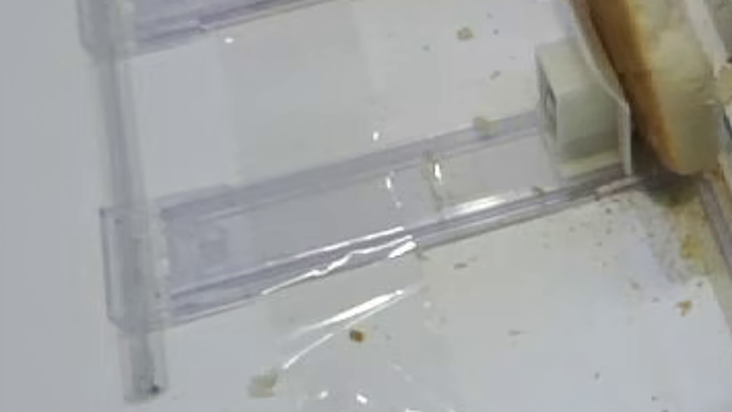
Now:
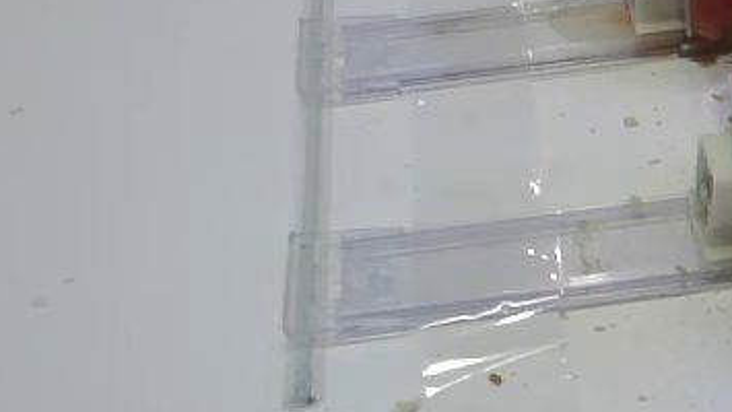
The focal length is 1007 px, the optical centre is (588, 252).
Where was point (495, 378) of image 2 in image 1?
[356, 334]
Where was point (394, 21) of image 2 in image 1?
out of view
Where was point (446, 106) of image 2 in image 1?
[258, 40]
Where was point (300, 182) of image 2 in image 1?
[104, 148]
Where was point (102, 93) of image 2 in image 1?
out of view
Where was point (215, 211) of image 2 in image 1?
[12, 194]
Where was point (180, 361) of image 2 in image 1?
[0, 370]
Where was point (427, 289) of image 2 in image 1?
[267, 249]
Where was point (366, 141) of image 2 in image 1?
[173, 91]
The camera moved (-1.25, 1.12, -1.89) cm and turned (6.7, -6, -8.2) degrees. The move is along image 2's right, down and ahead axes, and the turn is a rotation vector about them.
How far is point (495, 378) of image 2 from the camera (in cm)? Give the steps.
Same point in image 1: (356, 334)
Lens distortion: small
With the camera's turn undone = (356, 334) rotated by (-6.7, 6, 8.2) degrees = (444, 425)
Parallax in x = 444 − 495 = -51 px
Pixels from centre = 444 − 588 = -144 px
Depth = (focal length × move right − pixels from centre × move ahead) / parallax = (1007 × (-1.25) − (-144) × (-1.89)) / (-51) = (-1258.75 − 272.16) / (-51) = -1530.91 / (-51) = 30.0 cm
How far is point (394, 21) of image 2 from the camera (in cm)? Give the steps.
Same point in image 1: out of view, so can't triangulate
Depth ≈ 39.5 cm
